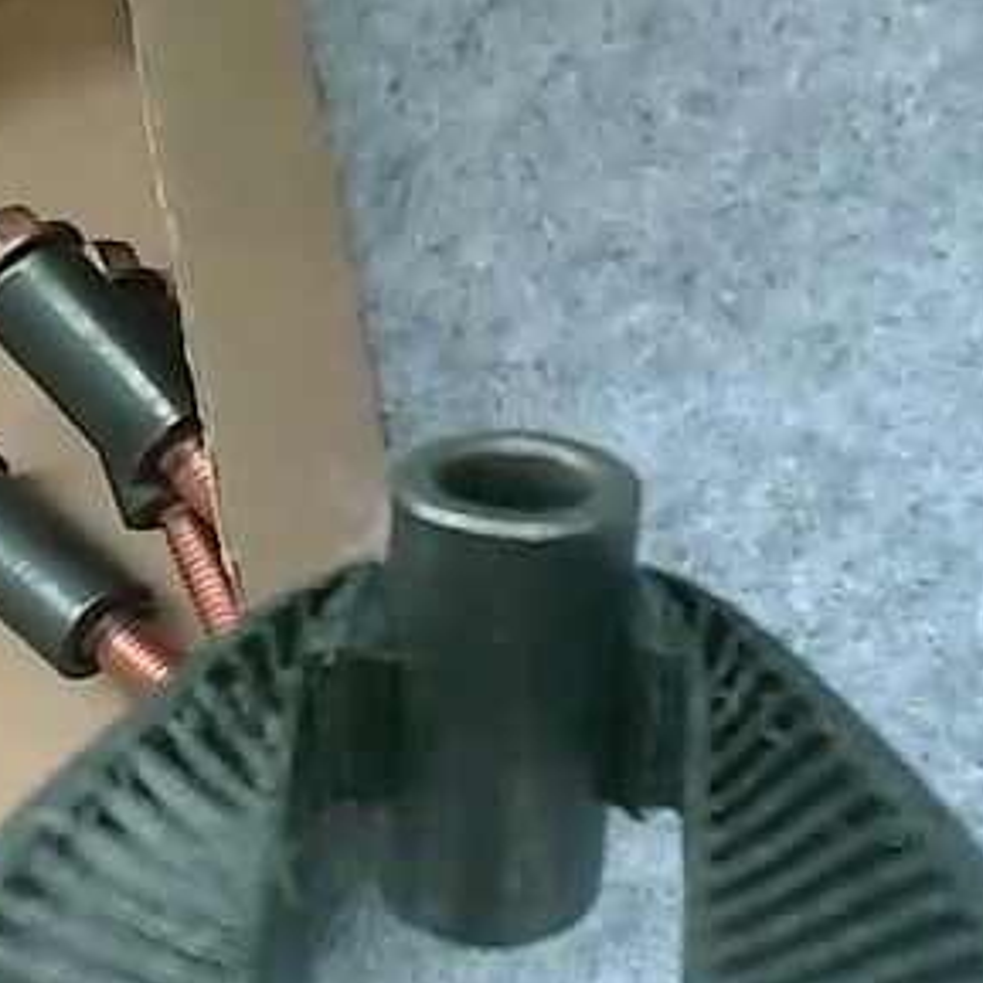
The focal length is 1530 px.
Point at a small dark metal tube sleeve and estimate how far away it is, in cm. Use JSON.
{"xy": [522, 569], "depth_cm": 10.7}
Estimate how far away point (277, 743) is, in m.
0.102
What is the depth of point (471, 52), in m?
0.240
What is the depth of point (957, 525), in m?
0.200
